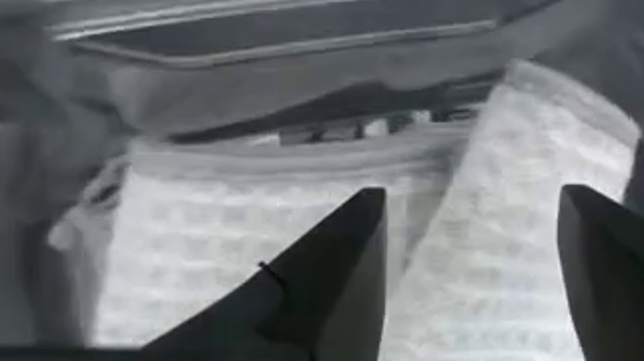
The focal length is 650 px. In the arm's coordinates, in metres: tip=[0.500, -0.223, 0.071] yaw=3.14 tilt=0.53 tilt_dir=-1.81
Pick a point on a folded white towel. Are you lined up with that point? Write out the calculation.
Folded white towel: pixel (510, 237)
Spot straight below the gripper: (441, 209)
Error right in the picture ≈ 0.015 m
Error up in the picture ≈ -0.006 m
Picture right, in the arm's axes = (cos(yaw), sin(yaw)) = (cos(3.14), sin(3.14)) = (-1.000, 0.002)
Picture up, in the arm's axes = (-sin(yaw), cos(yaw)) = (-0.002, -1.000)
Move = error right * picture right + error up * picture up = 0.015 * (-1.000, 0.002) + (-0.006) * (-0.002, -1.000) = (-0.015, 0.006) m
New position = tip + move = (0.500, -0.223) + (-0.015, 0.006) = (0.485, -0.217) m
Length of the move = sqrt((-0.015)^2 + 0.006^2) = 0.016 m
Lined up (within 0.02 m)? 0.016 < 0.02, so yes
